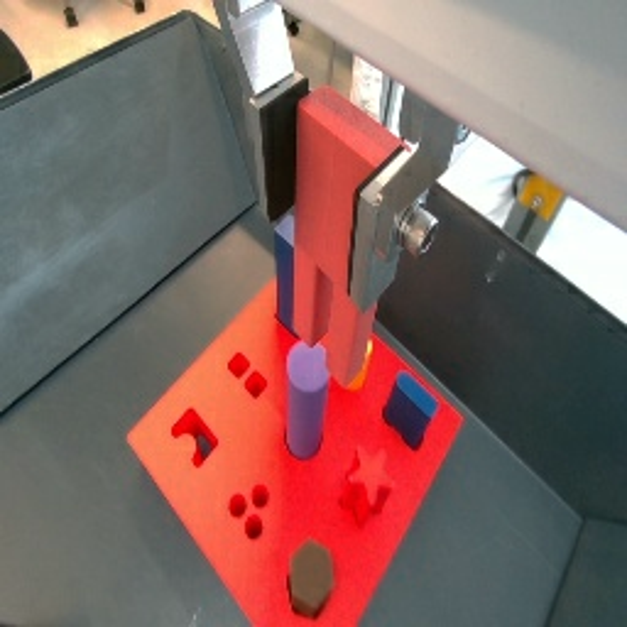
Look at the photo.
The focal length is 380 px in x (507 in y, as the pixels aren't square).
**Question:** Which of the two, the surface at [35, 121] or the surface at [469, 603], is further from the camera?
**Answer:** The surface at [35, 121]

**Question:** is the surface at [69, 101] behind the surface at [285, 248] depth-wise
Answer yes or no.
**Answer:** Yes

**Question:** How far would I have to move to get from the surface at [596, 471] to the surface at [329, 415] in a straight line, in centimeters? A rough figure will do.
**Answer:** 26 cm

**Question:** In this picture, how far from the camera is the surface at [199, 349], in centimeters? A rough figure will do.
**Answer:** 46 cm

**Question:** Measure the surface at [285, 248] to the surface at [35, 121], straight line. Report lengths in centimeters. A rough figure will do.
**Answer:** 32 cm

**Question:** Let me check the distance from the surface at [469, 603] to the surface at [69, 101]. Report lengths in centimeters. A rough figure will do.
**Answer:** 58 cm

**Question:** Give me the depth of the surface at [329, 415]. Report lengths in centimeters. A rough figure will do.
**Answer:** 37 cm

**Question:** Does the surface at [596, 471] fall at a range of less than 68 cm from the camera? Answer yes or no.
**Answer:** Yes

